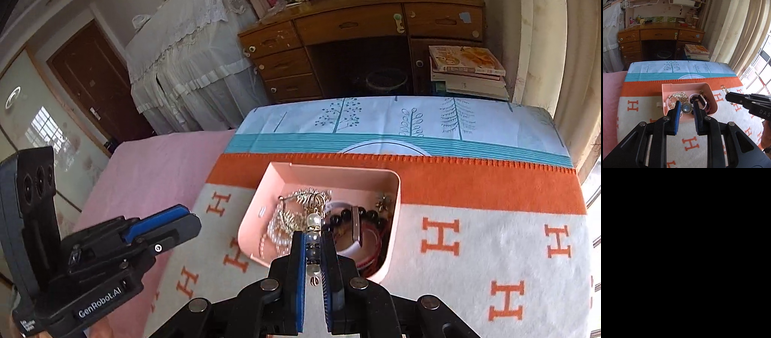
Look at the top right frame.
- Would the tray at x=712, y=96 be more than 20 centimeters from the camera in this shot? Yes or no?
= Yes.
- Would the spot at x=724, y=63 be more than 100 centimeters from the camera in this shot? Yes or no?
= No.
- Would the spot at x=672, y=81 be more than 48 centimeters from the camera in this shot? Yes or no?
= No.
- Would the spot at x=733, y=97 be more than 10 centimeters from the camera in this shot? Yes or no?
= Yes.
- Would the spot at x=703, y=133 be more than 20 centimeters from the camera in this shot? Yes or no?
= No.
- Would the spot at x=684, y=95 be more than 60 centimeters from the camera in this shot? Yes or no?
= No.
